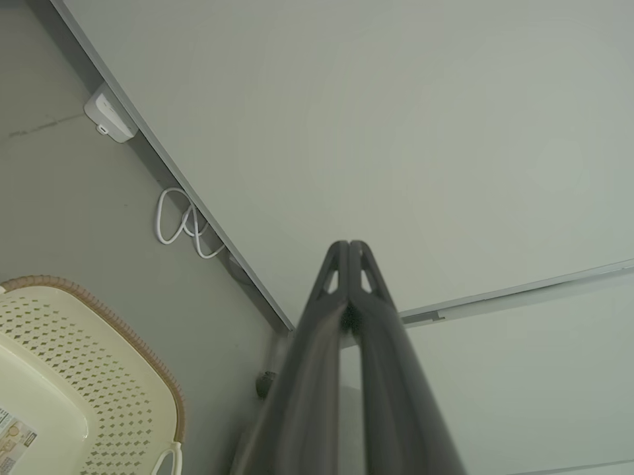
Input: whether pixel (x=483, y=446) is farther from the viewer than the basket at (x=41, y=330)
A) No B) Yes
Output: B)
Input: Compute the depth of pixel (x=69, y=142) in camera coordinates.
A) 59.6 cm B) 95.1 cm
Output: A)
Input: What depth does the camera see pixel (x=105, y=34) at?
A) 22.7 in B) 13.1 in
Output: A)
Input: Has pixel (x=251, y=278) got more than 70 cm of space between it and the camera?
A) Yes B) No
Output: A)
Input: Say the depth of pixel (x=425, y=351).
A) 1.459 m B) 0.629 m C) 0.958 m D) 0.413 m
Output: C)
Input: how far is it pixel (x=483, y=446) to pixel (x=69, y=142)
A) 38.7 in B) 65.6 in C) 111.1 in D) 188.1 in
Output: B)
